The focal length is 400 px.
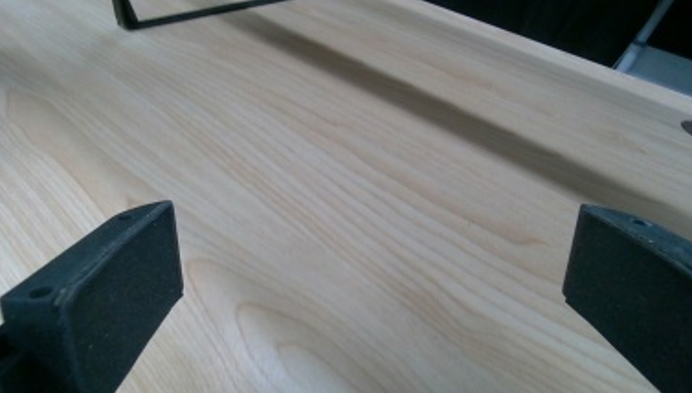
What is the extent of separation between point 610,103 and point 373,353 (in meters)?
0.336

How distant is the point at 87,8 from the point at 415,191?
32.8cm

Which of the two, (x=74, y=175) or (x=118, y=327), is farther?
(x=74, y=175)

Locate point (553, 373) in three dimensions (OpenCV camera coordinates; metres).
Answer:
(0.076, 0.065, 0.149)

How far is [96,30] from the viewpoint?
0.995ft

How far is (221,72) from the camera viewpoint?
284 mm

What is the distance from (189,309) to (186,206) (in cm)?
5.5

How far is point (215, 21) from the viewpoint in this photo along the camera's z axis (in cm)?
35.5

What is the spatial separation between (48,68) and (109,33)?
0.068 m

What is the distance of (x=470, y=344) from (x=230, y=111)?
7.39 inches

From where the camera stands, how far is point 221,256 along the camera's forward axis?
0.164m

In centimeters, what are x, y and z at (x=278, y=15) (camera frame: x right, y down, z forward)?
(-6.8, -18.0, 39.1)

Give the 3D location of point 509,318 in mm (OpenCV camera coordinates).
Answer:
(66, 50, 165)

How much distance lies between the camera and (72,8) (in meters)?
0.327

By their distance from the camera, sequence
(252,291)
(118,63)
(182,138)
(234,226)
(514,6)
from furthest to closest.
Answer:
1. (514,6)
2. (118,63)
3. (182,138)
4. (234,226)
5. (252,291)

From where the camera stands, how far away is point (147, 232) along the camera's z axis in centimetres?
7.7

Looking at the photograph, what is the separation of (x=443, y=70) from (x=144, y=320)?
32.8 centimetres

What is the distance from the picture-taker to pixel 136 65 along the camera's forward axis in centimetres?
27.2

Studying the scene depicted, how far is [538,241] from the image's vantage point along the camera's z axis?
0.202 metres

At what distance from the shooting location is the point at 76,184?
0.179 meters

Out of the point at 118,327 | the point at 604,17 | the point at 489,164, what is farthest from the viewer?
the point at 604,17

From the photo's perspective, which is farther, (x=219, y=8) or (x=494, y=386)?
(x=219, y=8)

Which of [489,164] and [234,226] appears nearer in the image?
[234,226]
